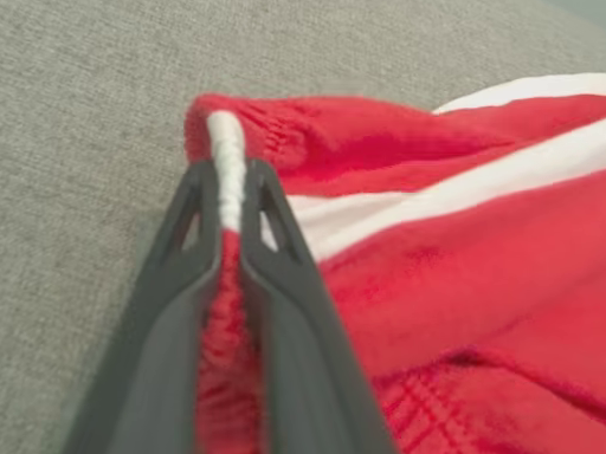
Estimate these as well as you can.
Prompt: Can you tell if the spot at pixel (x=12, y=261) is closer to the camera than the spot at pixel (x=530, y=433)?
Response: yes

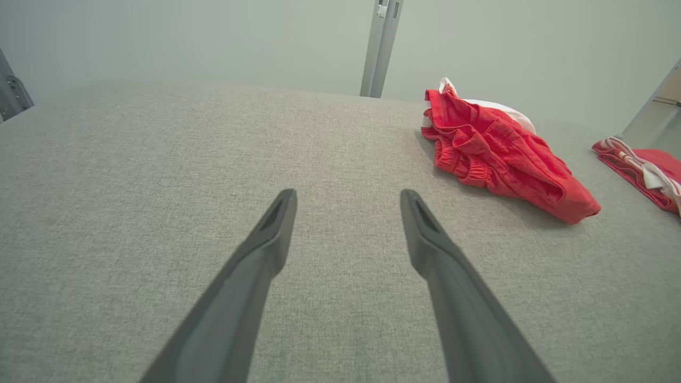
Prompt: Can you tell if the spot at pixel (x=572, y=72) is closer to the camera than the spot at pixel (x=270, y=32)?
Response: no

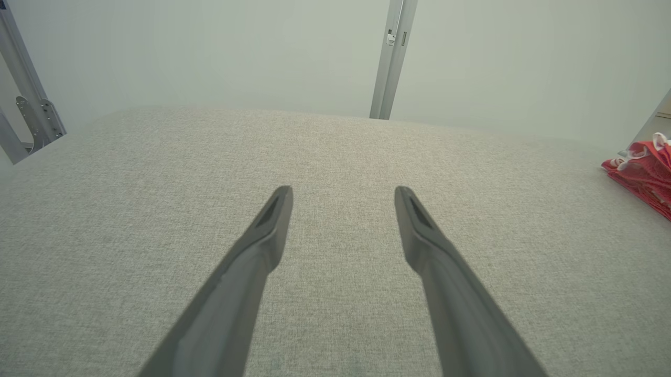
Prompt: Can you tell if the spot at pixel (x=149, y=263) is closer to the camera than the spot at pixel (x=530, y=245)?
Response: yes

